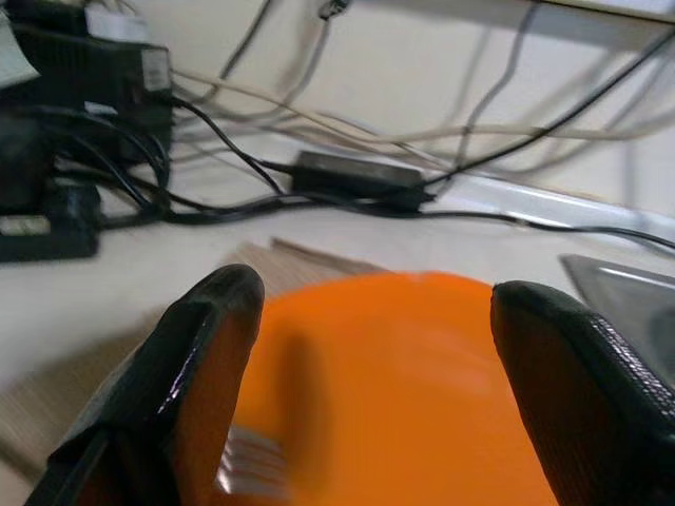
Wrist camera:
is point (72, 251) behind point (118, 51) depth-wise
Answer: No.
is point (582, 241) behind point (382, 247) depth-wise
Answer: Yes.
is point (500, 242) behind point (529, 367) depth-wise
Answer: Yes.
